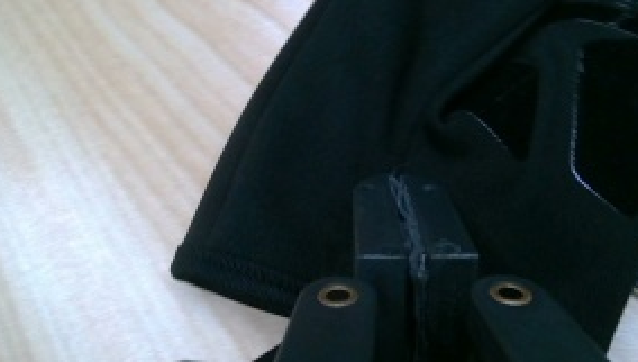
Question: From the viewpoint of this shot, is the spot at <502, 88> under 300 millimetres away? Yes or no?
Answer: yes

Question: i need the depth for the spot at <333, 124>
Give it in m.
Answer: 0.116 metres

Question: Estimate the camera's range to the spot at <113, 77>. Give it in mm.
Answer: 144 millimetres

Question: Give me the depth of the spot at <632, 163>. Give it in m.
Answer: 0.100 metres

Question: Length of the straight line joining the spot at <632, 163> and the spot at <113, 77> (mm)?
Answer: 136 millimetres

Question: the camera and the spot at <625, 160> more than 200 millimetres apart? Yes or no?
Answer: no

